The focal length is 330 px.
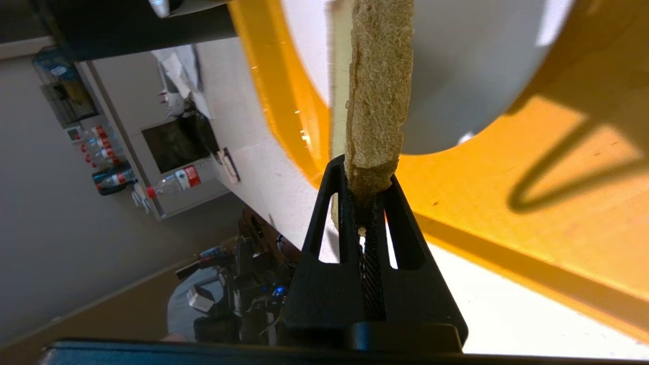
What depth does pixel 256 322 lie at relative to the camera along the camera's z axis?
580 mm

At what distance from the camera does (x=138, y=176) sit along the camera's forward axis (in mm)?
1345

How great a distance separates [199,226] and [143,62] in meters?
0.750

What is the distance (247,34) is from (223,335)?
1.636 feet

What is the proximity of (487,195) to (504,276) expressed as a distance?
44mm

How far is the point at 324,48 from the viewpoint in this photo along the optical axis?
22.5 cm

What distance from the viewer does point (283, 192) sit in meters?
0.480

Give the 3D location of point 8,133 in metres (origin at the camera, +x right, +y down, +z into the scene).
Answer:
(-1.200, -0.188, 1.215)

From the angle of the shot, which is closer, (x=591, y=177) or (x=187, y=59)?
(x=591, y=177)

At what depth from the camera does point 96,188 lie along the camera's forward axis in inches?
53.66

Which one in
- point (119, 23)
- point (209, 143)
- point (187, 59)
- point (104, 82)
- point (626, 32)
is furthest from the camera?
point (104, 82)

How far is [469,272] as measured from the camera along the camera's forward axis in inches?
8.35

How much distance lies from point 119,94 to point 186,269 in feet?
2.600

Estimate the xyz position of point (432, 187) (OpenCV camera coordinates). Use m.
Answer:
(0.067, 0.003, 0.206)

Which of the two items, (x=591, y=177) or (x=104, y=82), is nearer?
(x=591, y=177)

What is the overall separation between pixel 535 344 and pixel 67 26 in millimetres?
439

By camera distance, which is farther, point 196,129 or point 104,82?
point 104,82

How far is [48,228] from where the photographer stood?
131.5 cm

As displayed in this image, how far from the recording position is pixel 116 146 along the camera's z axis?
136.3 centimetres

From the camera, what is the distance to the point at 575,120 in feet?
0.408

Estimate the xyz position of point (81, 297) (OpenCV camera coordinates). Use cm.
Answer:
(-106.2, 49.3, 139.6)

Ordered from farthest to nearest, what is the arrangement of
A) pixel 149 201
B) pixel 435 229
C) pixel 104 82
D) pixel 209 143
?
1. pixel 149 201
2. pixel 104 82
3. pixel 209 143
4. pixel 435 229
